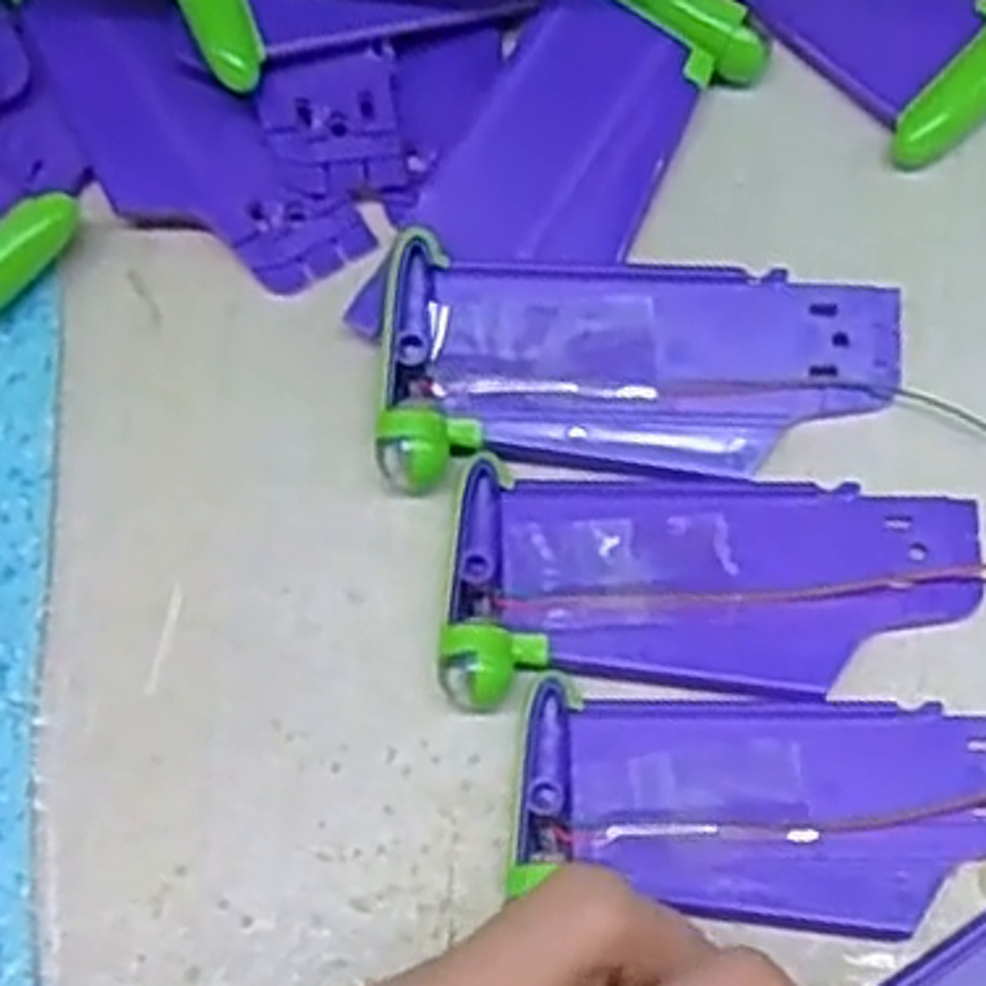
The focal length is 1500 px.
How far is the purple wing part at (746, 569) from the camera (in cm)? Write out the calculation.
Edges: (451, 572), (975, 610)
True size ≈ 8.9 cm
Size in pixels = sqrt((975 - 451)^2 + (610 - 572)^2) = 525 px
Distance = focal length * true size / size in pixels = 1500 * 8.9 / 525 = 25.4 cm
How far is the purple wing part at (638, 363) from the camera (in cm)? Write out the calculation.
Edges: (382, 349), (901, 382)
True size ≈ 9.1 cm
Size in pixels = sqrt((901 - 382)^2 + (382 - 349)^2) = 520 px
Distance = focal length * true size / size in pixels = 1500 * 9.1 / 520 = 26.2 cm
